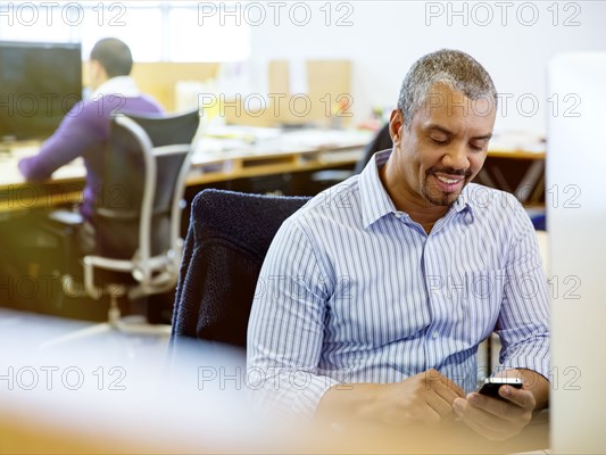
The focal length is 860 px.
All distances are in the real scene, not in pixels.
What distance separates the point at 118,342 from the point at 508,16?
1788mm

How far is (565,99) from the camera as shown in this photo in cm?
69

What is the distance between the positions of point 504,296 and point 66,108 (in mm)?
2442

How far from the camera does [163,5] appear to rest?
5.15 m

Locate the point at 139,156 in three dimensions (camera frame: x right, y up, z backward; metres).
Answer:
(-0.51, 0.22, -2.71)

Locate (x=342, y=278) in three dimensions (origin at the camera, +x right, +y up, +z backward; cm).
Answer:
(6, -7, -126)

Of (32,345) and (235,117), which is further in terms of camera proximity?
(235,117)

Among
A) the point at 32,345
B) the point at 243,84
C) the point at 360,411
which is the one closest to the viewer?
the point at 360,411

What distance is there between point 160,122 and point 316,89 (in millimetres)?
2075

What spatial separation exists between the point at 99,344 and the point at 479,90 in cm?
221

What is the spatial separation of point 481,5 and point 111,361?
1712mm

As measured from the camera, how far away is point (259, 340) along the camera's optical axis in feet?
4.04

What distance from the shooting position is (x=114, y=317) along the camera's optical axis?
3.12m

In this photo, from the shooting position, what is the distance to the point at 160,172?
2796 mm

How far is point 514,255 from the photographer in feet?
4.40

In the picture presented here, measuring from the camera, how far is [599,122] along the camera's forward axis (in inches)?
26.4

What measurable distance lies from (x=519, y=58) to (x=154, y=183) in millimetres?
1216

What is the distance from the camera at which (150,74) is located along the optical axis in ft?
14.4

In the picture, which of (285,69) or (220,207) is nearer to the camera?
(220,207)

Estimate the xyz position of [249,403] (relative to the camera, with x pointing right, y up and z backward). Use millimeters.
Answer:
(-78, -256, -1257)

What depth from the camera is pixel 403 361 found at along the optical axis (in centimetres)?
129

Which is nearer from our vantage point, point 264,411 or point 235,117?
point 264,411

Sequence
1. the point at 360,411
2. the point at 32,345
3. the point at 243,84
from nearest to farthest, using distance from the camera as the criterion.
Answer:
the point at 360,411, the point at 32,345, the point at 243,84
